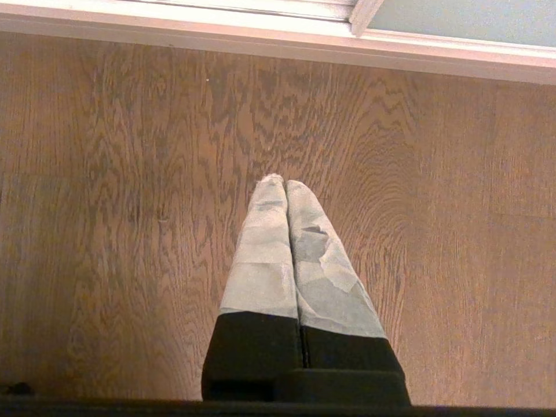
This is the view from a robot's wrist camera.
estimated depth of the white baseboard strip at x=223, y=29 (inches) = 21.7
true distance the white baseboard strip at x=223, y=29 to the spot at pixel x=249, y=178 (inches) = 9.0
the spot at pixel x=308, y=172 camera distance (inches) = 24.4
measured distance the spot at pixel x=204, y=228 to the spot at pixel x=308, y=172 (inches) = 7.6
depth of the spot at pixel x=182, y=182 (inches) = 23.5
